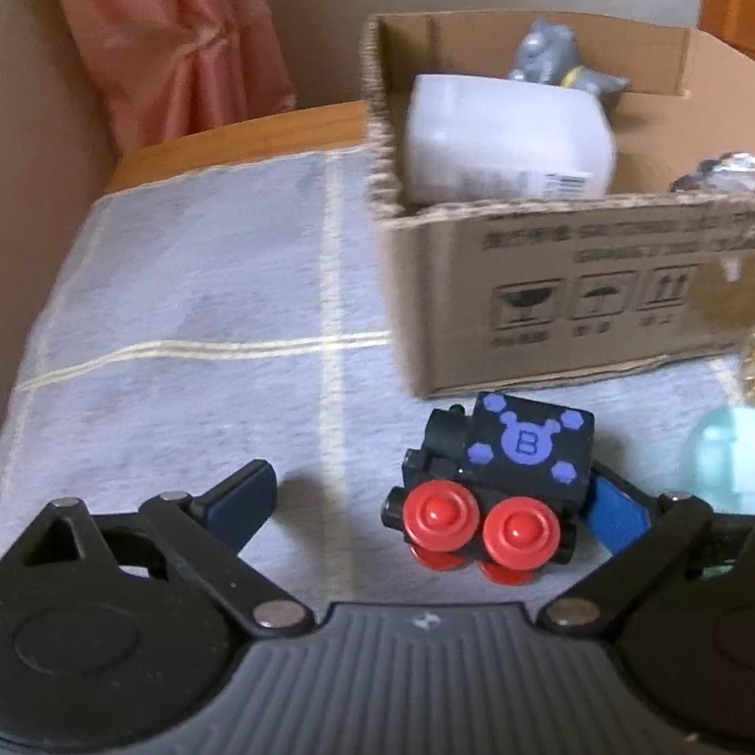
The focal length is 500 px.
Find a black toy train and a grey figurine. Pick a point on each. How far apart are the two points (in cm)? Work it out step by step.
Black toy train: pixel (496, 489), depth ≈ 12.0 cm
Grey figurine: pixel (556, 56), depth ≈ 25.0 cm
Gap across the image ≈ 21.5 cm
Depth gap = 25.0 - 12.0 = 13.0 cm
Straight-line distance = sqrt(gap across the image^2 + depth gap^2) = sqrt(21.5^2 + 13.0^2) = 25.1 cm
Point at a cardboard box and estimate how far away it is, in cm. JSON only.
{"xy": [633, 314], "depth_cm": 15.3}
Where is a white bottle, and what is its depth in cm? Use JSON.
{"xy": [506, 140], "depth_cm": 18.5}
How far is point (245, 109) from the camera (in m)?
0.55
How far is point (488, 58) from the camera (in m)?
0.30
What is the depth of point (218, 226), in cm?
23.7
